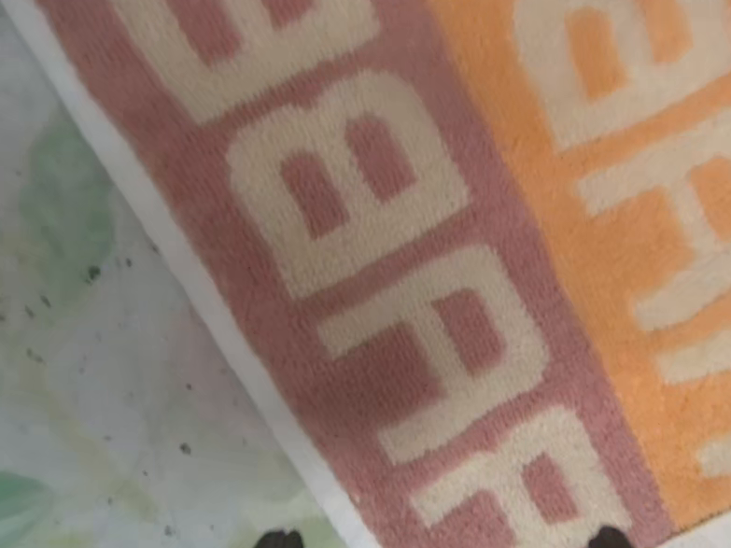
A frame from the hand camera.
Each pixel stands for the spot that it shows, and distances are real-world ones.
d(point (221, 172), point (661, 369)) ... 11 cm
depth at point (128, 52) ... 13 cm
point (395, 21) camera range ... 12 cm
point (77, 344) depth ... 14 cm
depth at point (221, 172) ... 13 cm
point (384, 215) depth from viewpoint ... 13 cm
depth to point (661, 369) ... 14 cm
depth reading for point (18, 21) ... 13 cm
